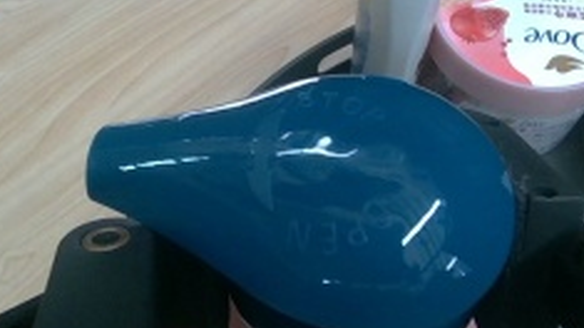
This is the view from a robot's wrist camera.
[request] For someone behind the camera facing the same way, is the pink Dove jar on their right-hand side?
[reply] yes
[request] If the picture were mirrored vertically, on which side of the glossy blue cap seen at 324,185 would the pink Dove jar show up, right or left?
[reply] right
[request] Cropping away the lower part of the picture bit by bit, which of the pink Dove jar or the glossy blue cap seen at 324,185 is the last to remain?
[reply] the pink Dove jar
